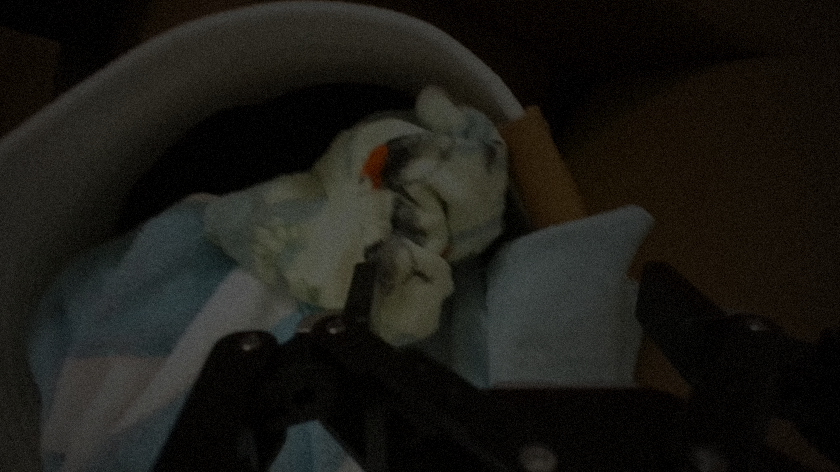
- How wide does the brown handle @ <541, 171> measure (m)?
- I'd say 0.029 m.
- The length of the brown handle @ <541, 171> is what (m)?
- Somewhere around 0.060 m.
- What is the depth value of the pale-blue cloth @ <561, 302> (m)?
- Approximately 0.262 m.
